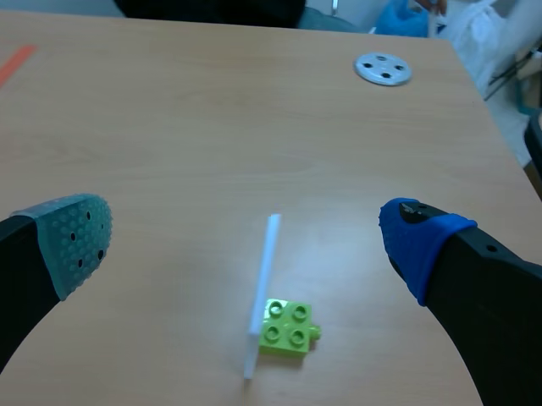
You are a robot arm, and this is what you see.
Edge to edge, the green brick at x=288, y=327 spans 4 centimetres.
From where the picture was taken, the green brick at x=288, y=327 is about 23 centimetres away.
